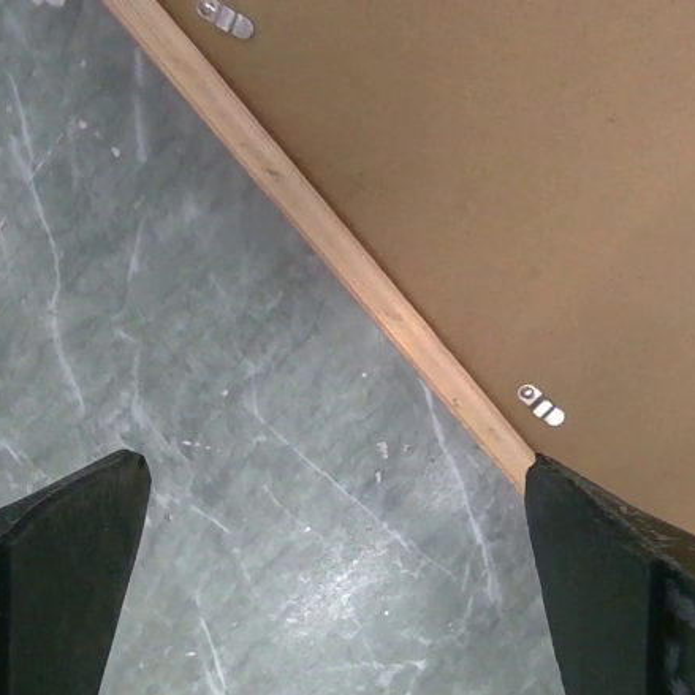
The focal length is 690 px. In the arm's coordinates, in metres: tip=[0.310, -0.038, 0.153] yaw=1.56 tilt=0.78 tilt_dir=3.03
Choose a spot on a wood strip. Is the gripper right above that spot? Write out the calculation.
Wood strip: pixel (420, 344)
Spot straight below the gripper: (314, 385)
Gap right in the picture ≈ 0.042 m
Gap up in the picture ≈ 0.018 m
Picture right, in the arm's axes = (cos(yaw), sin(yaw)) = (cos(1.56), sin(1.56)) = (0.011, 1.000)
Picture up, in the arm's axes = (-sin(yaw), cos(yaw)) = (-1.000, 0.011)
Move = gap right × picture right + gap up × picture up = 0.042 × (0.011, 1.000) + 0.018 × (-1.000, 0.011) = (-0.018, 0.042) m
Goal = tip + move = (0.310, -0.038) + (-0.018, 0.042) = (0.292, 0.004) m
Length of the move = √((-0.018)² + 0.042²) = 0.046 m
Lined up (within 0.02 m)? 0.046 ≥ 0.02, so no
